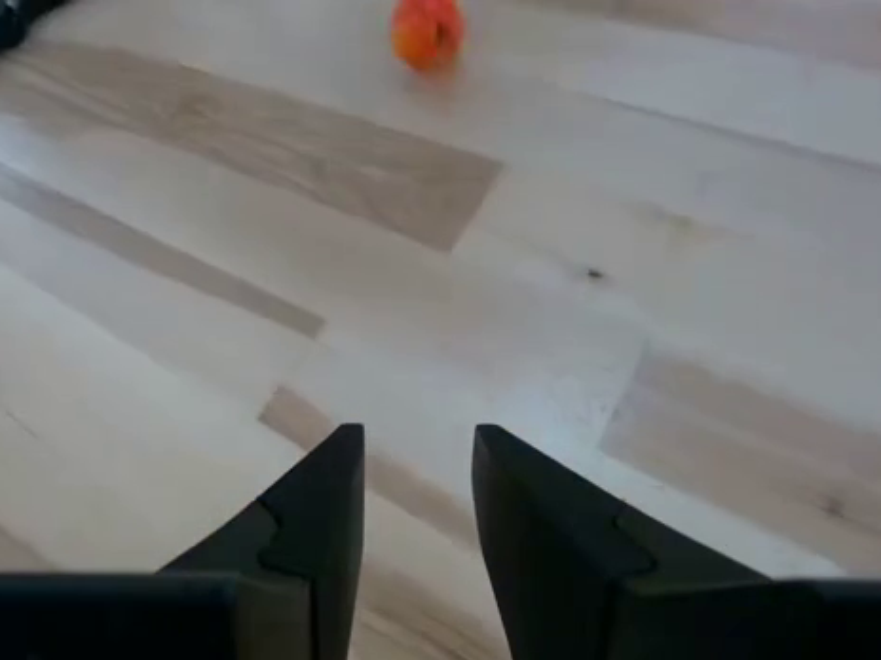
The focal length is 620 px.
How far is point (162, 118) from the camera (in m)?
0.295
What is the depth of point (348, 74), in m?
0.280
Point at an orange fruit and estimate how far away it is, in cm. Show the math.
Position in the image: (439, 31)
Edge pixels: (392, 35), (462, 35)
Size in pixels = 462 - 392 = 70 px
True size ≈ 3.1 cm
Depth = focal length × true size / size in pixels = 620 × 3.1 / 70 = 27.5 cm
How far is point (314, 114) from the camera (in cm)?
27.3
